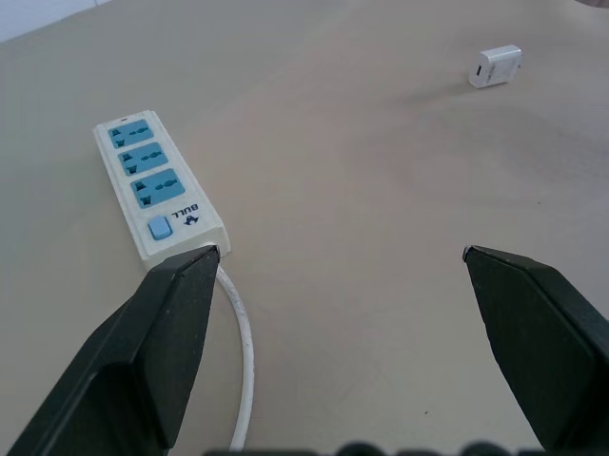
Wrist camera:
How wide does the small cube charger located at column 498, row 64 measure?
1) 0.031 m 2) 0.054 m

2) 0.054 m

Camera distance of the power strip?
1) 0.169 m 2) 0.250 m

2) 0.250 m

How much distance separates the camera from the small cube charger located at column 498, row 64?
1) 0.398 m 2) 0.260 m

1) 0.398 m

